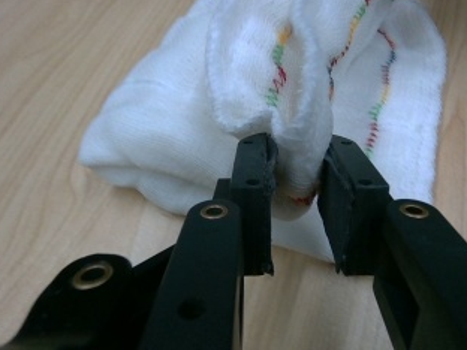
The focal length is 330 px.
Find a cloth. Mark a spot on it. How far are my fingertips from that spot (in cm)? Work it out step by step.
Where the fingertips would meet: pixel (286, 156), depth ≈ 10.8 cm
Cloth: pixel (264, 56), depth ≈ 9.7 cm
Forward = object depth - fingertip depth = 9.7 - 10.8 = -1.1 cm
Right of the fingertips ≈ -0.7 cm
Down from the fingertips ≈ -3.0 cm
Distance = √(forward² + right² + down²) = √((-1.1)² + (-0.7)² + (-3.0)²) = 3.3 cm
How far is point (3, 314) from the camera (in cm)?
12.2
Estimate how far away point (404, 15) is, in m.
0.18
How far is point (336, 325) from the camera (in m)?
0.12
